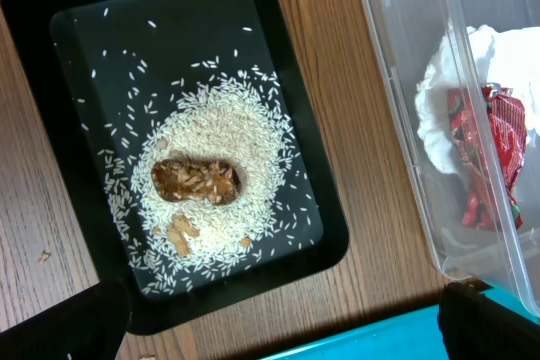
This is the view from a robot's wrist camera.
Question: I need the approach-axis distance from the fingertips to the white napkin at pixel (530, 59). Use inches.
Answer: I'd say 9.6 in.

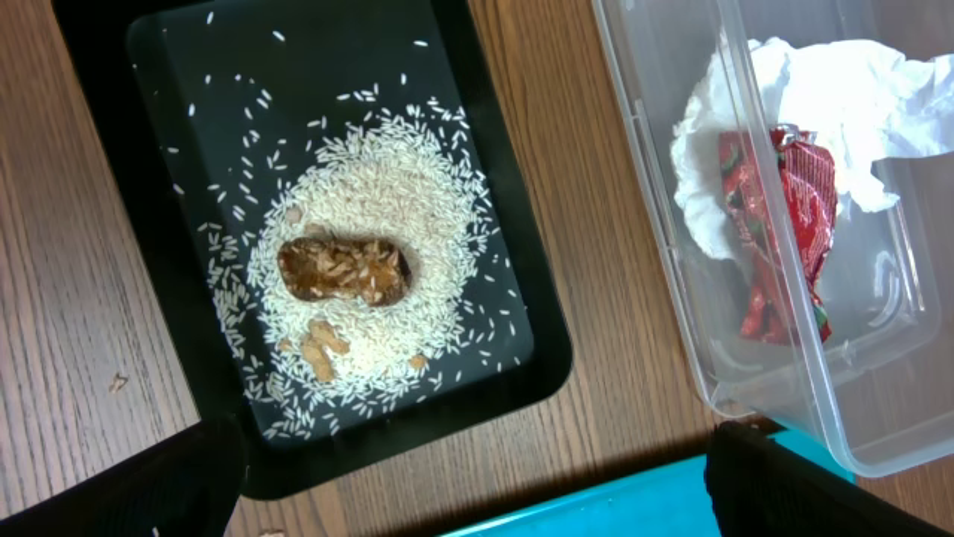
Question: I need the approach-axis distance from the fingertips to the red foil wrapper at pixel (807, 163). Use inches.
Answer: I'd say 7.4 in.

